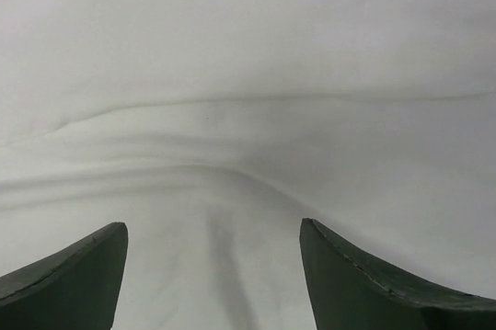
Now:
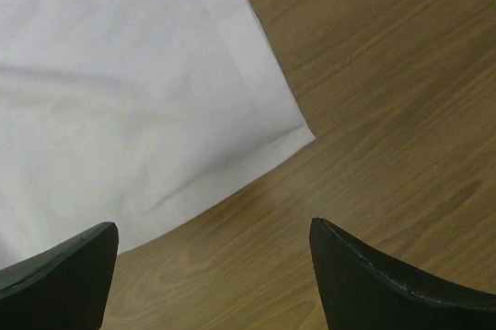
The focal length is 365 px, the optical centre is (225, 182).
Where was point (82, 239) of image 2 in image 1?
on the gripper
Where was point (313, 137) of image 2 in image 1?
out of view
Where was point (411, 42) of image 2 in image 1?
out of view
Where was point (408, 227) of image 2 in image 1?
out of view
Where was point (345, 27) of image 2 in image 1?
out of view
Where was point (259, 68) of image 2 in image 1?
out of view
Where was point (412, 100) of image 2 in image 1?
out of view
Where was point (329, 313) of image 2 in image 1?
on the gripper
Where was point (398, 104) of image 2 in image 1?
out of view
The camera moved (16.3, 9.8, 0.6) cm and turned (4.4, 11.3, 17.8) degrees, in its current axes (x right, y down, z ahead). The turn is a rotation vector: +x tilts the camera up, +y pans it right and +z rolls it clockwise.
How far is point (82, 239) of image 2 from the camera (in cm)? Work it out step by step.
Match in image 1: it moves with the camera, so can't triangulate
Depth ~ 12.0 cm
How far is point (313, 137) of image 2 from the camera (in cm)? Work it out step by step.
Match in image 1: out of view, so can't triangulate
Depth ~ 22.8 cm
